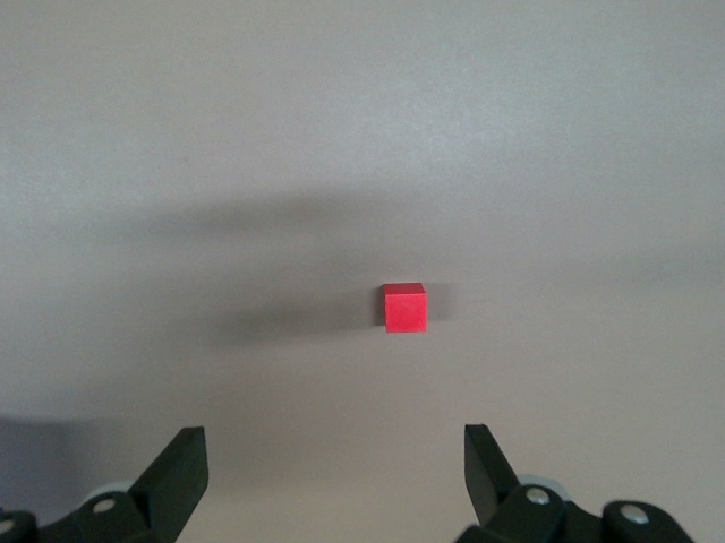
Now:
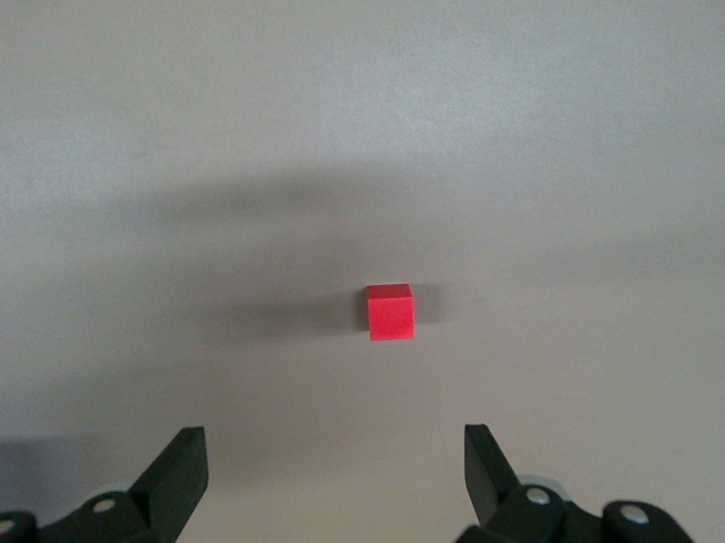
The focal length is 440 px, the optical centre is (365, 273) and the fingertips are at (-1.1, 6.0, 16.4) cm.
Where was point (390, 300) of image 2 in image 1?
[406, 296]
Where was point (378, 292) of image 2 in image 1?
[394, 289]
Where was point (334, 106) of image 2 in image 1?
[359, 121]
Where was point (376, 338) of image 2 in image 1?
[392, 331]
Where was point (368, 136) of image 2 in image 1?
[389, 148]
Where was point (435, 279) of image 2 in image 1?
[446, 279]
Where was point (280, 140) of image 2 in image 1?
[308, 150]
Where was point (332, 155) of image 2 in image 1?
[355, 164]
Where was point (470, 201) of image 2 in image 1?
[479, 209]
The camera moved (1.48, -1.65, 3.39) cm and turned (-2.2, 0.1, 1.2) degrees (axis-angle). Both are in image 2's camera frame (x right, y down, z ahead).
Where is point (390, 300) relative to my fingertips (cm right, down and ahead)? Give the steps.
Same point in image 1: (406, 296)
Lens distortion: small
Corrected for the turn = (406, 296) rotated by (2.2, -0.1, -1.2) degrees = (405, 278)
Disparity in y = 278 − 300 = -22 px
Pixels from centre = 278 − 273 = 5 px
Depth = (focal length × move down − pixels from centre × move ahead) / disparity = (440 × (-1.65) − 5 × 3.39) / (-22) = (-726 − 16.95) / (-22) = -742.95 / (-22) = 33.8 cm
Right of the camera = (x − centre x) × depth / focal length = (390 − 365) × 33.8 / 440 = 1.9 cm
Down from the camera = (y − centre y) × depth / focal length = (300 − 273) × 33.8 / 440 = 2.1 cm
From the fingertips = (right, down, depth) − fingertips = (1.9, 2.1, 33.8) − (-1.1, 6.0, 16.4) = (3.0, -3.9, 17.4) cm
Is that point where the fingertips would close? no
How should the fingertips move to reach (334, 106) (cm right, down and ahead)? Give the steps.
Same point in image 1: (359, 121)
Lens distortion: small
Corrected for the turn = (359, 121) rotated by (2.2, -0.1, -1.2) degrees = (355, 102)
Disparity in x = 355 − 334 = 21 px
Pixels from centre = 355 − 365 = -10 px
Depth = (focal length × move right − pixels from centre × move ahead) / disparity = (440 × 1.48 − (-10) × 3.39) / 21 = (651.2 − (-33.9)) / 21 = 685.1 / 21 = 32.6 cm
Right of the camera = (x − centre x) × depth / focal length = (334 − 365) × 32.6 / 440 = -2.3 cm
Down from the camera = (y − centre y) × depth / focal length = (106 − 273) × 32.6 / 440 = -12.4 cm
From the fingertips = (right, down, depth) − fingertips = (-2.3, -12.4, 32.6) − (-1.1, 6.0, 16.4) = (-1.2, -18.4, 16.2) cm
Is that point where the fingertips would close? no
